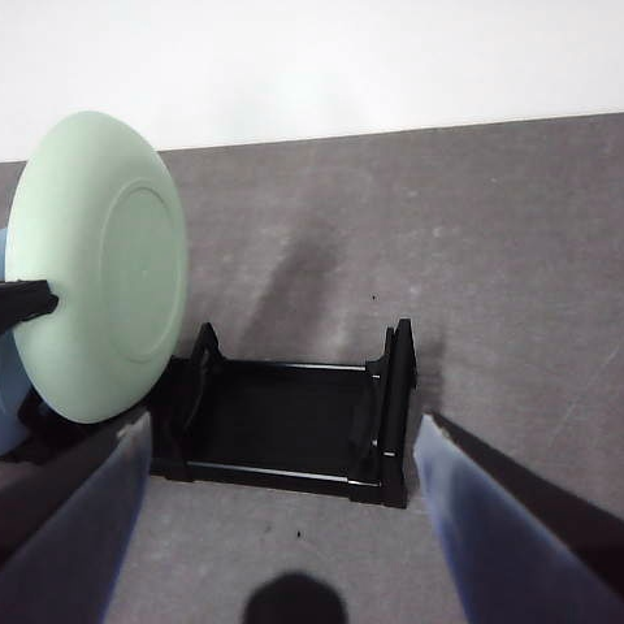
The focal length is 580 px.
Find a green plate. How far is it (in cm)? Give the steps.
Location: (98, 228)
Endpoints: (96, 113), (96, 421)
Span in pixels = 421 - 113 = 308 px
Real span ~ 19.1 cm
Distance from the camera = focal length * real span / span in pixels = 580 * 19.1 / 308 = 36.0 cm
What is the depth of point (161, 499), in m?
0.479
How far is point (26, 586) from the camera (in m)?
0.078
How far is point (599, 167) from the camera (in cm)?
62.1
